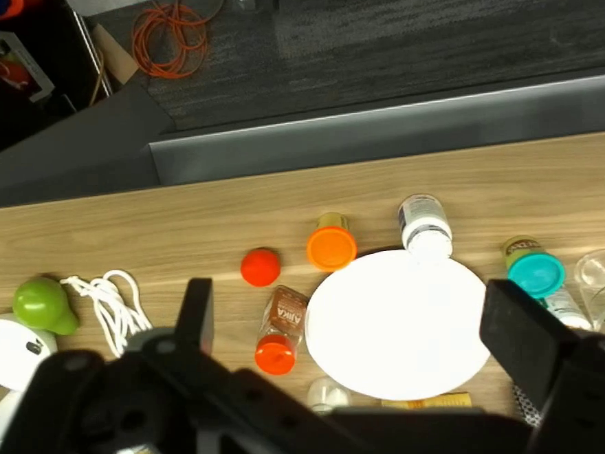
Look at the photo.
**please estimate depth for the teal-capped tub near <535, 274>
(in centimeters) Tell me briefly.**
Around 52.6 cm.

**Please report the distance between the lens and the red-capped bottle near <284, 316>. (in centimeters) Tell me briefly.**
Close to 56.4 cm.

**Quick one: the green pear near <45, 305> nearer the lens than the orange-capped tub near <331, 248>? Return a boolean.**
false

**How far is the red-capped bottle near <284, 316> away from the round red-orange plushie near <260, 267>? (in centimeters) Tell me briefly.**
Looks like 6.1 cm.

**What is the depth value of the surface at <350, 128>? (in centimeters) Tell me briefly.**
Estimated at 138.1 cm.

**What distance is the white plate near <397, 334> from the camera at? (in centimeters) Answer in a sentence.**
It's 63.4 cm away.

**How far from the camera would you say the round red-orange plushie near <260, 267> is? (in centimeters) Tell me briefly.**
About 56.3 cm from the camera.

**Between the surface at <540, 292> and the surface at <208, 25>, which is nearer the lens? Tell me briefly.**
Should be the surface at <540, 292>.

